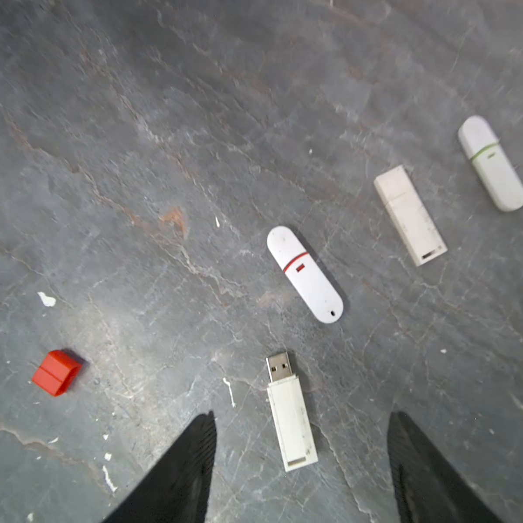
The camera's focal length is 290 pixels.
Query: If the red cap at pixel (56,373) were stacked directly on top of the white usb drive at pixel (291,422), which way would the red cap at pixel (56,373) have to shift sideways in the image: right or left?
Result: right
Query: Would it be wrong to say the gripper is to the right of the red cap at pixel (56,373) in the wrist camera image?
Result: no
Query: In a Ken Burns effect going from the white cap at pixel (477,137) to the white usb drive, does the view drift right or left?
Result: left
